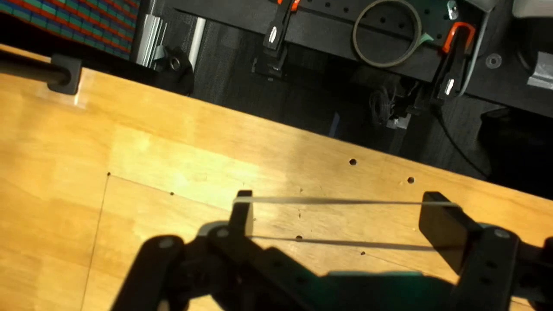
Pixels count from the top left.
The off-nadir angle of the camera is 7 degrees.
